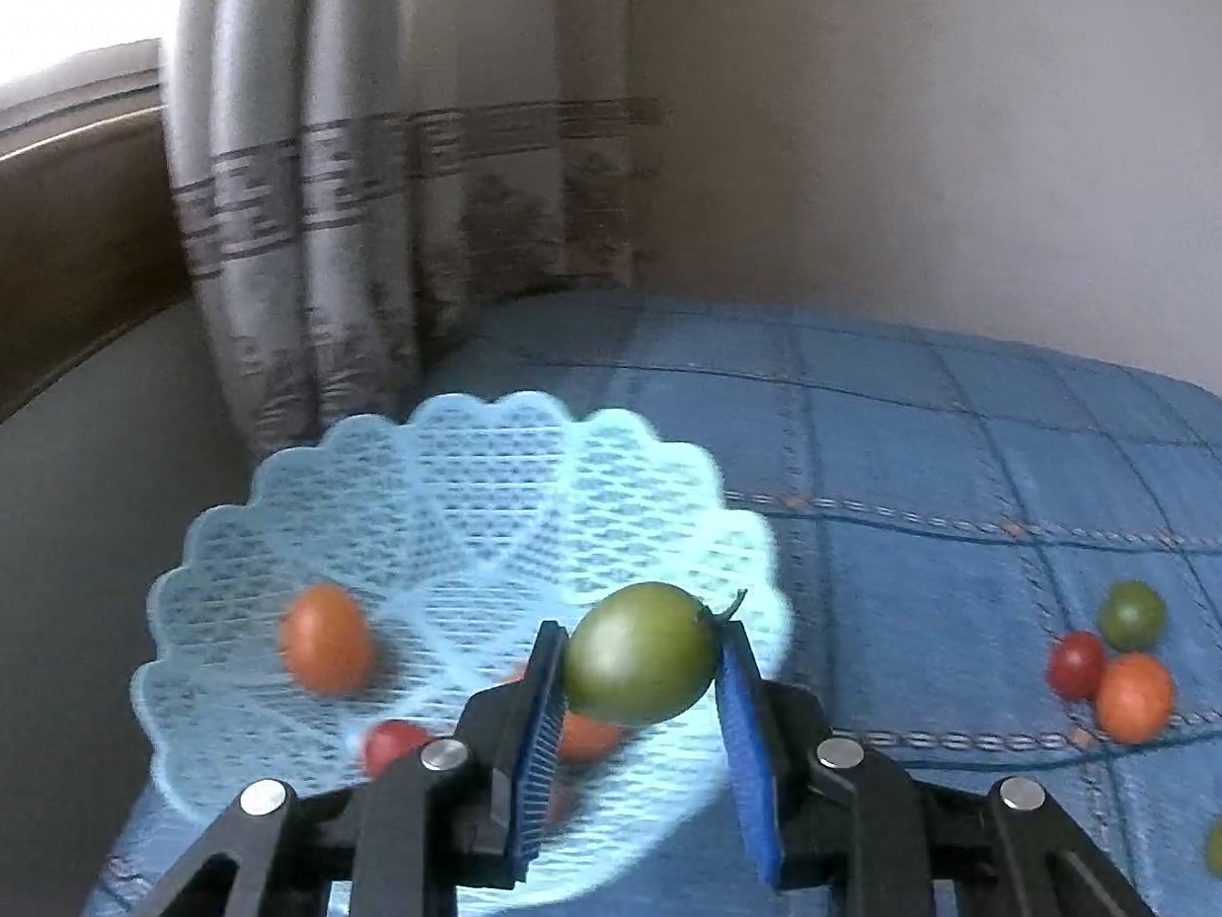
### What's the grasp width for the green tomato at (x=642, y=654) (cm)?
2.9 cm

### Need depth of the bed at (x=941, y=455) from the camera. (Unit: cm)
33.4 cm

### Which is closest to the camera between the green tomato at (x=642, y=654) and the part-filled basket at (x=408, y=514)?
The green tomato

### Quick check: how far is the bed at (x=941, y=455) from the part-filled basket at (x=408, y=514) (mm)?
296 mm

